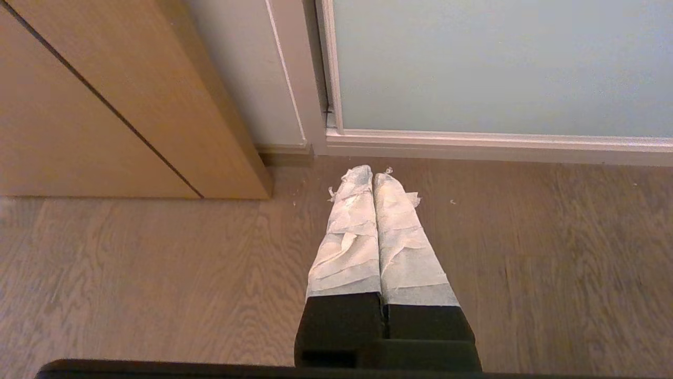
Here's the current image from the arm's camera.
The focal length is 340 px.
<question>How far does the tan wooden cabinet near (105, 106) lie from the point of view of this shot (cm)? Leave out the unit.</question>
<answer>49.1</answer>
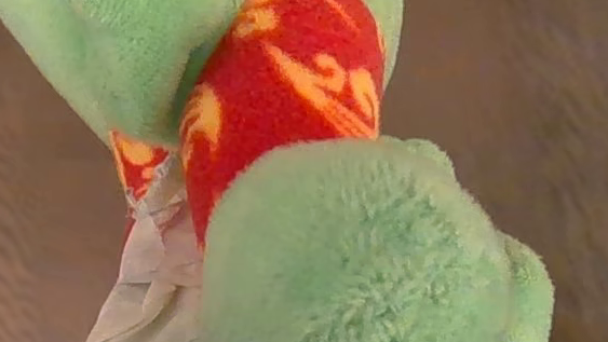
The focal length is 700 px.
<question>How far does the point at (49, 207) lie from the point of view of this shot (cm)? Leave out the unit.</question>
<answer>69.1</answer>
